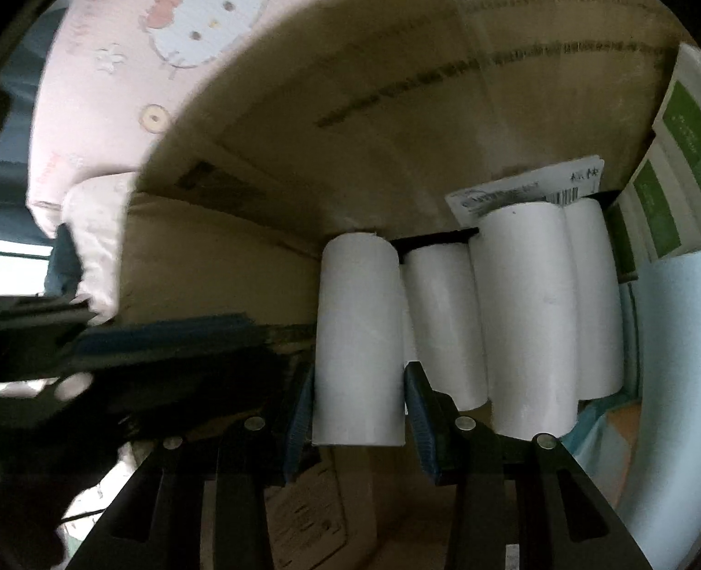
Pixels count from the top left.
camera to the surface at 366,378 distance pls -> 4.2 inches.
Between the surface at 165,99 and the surface at 241,434, which is further from where the shot was taken? -> The surface at 165,99.
closest to cam between the surface at 147,236 and the surface at 225,205? -> The surface at 147,236.
